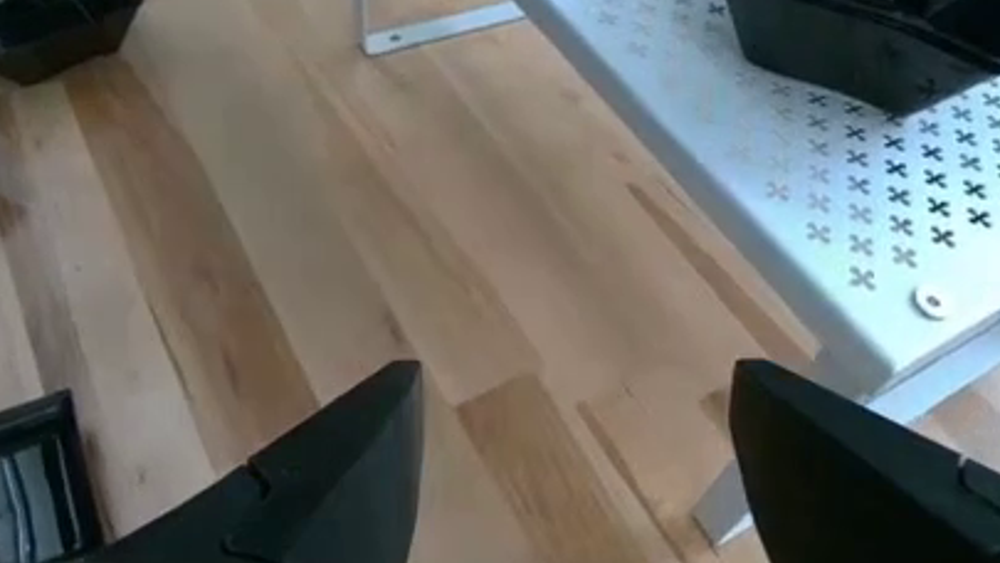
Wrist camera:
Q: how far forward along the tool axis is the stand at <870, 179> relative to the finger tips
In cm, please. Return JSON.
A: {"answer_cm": 11.9}
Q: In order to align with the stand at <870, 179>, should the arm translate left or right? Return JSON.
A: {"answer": "right"}
